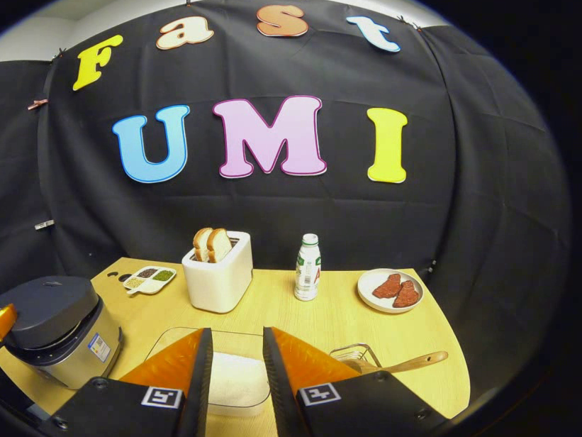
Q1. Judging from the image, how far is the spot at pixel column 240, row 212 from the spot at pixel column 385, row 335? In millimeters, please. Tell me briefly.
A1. About 637mm apart.

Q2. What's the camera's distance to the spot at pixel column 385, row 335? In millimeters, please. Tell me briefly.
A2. The spot at pixel column 385, row 335 sits about 444mm away.

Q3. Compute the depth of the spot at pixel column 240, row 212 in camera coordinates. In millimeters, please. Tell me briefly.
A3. Around 792mm.

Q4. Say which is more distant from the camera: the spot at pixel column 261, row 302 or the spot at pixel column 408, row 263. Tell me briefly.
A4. The spot at pixel column 408, row 263 lies farther out.

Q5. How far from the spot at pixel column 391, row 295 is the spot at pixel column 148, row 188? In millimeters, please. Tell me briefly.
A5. Around 916mm, point to point.

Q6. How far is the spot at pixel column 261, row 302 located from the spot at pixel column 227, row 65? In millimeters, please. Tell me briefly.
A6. I'd say 899mm.

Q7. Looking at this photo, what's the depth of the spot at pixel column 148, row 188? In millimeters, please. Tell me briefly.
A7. Somewhere near 720mm.

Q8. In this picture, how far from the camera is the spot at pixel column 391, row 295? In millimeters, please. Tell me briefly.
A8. About 580mm.

